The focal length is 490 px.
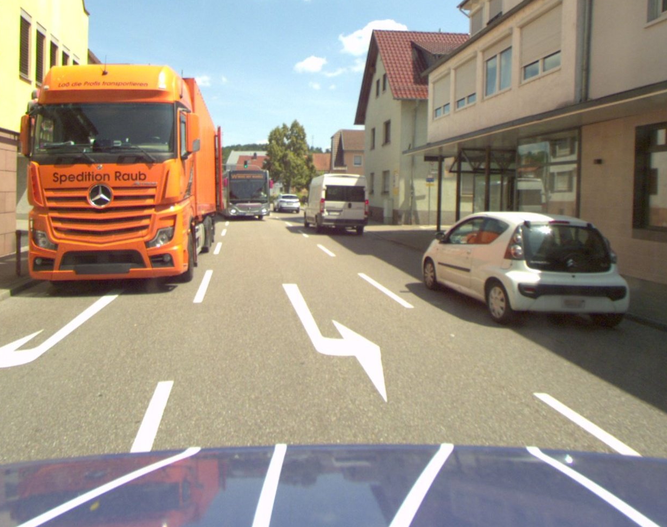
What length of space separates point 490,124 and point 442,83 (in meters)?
4.82

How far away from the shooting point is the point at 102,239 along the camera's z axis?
726 cm

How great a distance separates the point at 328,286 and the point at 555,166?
695 centimetres

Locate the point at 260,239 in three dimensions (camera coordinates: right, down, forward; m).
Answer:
(-2.75, -0.91, 17.86)

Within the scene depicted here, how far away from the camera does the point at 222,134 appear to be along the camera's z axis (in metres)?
15.5

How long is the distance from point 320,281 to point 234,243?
7.67 metres

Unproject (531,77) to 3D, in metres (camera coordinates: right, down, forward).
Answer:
(5.32, -5.08, 13.50)

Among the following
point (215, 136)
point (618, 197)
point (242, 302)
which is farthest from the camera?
point (215, 136)

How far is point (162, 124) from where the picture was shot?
8.86 metres

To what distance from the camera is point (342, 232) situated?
20527 millimetres

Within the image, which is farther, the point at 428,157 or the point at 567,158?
the point at 428,157

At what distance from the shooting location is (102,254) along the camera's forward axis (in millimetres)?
7293

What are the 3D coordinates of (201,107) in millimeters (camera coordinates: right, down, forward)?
(-3165, -3677, 10976)

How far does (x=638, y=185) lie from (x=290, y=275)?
700 centimetres

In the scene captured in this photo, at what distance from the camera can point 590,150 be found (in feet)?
36.9

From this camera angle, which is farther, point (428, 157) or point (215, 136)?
point (428, 157)

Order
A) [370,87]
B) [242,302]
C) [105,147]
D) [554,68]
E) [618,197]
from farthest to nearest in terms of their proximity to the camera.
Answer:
[370,87], [554,68], [618,197], [105,147], [242,302]

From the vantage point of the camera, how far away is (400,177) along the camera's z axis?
1028 inches

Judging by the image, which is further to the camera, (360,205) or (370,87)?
(370,87)

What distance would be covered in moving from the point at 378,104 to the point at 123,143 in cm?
2389

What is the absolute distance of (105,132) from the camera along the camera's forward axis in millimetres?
8966

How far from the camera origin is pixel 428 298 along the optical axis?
8.86 m

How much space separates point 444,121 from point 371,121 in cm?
1425
